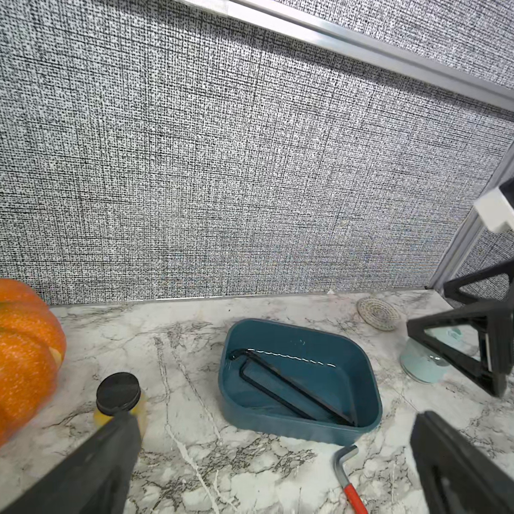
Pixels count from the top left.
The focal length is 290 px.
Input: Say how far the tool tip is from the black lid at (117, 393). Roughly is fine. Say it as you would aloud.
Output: Twenty-eight centimetres.
